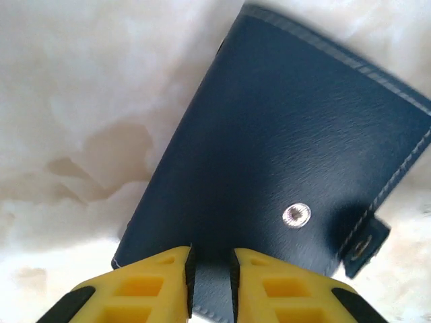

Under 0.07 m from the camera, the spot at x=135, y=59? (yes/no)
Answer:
no
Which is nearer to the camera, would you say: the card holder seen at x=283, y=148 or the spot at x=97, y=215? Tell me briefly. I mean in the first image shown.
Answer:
Looks like the card holder seen at x=283, y=148.
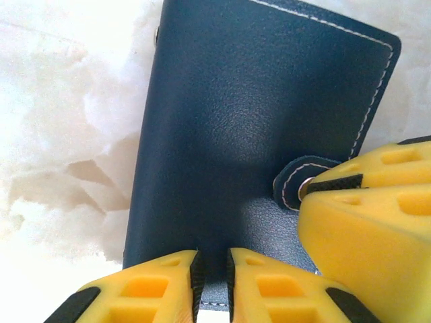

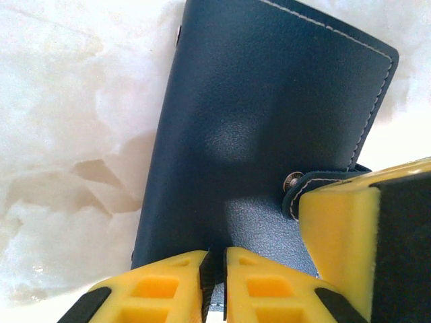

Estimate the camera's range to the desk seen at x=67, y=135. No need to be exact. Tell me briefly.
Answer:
Depth: 0.08 m.
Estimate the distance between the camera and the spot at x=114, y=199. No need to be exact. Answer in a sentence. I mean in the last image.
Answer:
The camera is 0.09 m from the spot at x=114, y=199.
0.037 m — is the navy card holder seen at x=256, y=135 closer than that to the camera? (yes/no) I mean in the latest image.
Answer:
no
